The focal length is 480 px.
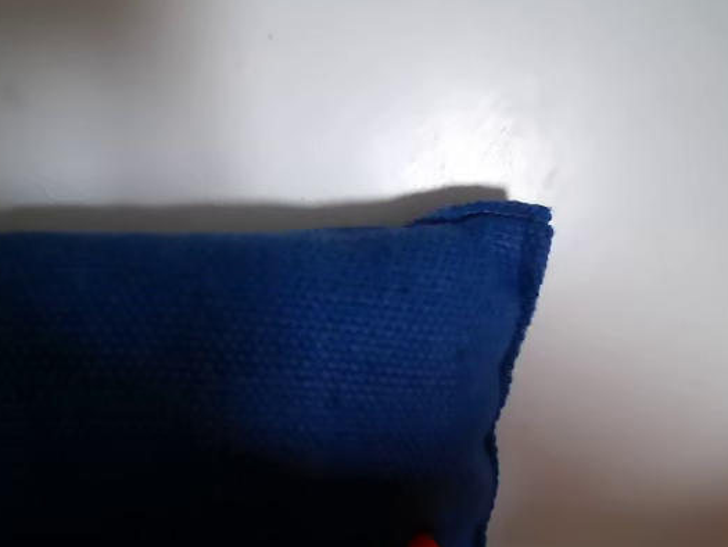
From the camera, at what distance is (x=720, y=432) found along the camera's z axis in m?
0.111

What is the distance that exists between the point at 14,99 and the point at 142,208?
0.023 metres

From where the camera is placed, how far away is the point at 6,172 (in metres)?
0.074

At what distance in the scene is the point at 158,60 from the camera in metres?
0.073

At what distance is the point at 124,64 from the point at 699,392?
0.128 meters

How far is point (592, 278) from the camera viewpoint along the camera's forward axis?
0.092 m

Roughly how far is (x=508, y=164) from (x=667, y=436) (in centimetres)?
7.8

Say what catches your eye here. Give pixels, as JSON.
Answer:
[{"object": "bag", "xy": [229, 392]}]

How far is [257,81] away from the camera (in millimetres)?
75

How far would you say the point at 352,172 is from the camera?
80 mm

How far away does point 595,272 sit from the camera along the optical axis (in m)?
0.091

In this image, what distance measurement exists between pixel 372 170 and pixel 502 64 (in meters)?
0.026

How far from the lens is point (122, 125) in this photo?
75 mm

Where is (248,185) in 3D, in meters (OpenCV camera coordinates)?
(-0.019, -0.014, 0.079)

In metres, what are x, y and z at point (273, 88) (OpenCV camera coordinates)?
(-0.014, -0.028, 0.076)
